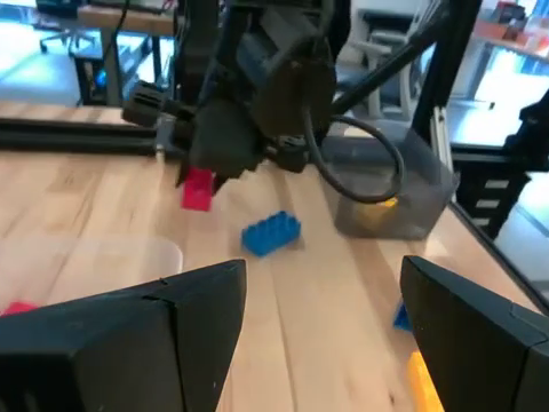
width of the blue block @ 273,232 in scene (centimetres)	3.5
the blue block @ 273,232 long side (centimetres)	6.9
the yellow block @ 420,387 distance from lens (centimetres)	27.9
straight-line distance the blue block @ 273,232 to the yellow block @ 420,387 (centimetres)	20.7
